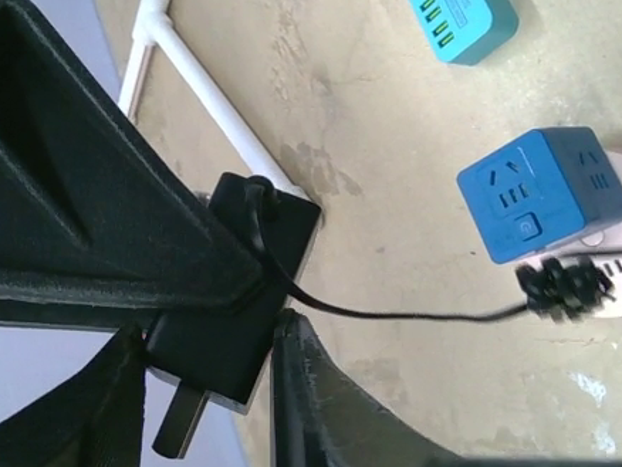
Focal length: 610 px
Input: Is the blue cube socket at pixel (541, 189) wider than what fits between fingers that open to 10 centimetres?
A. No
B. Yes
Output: A
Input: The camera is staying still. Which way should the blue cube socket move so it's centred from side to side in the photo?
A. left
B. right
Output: A
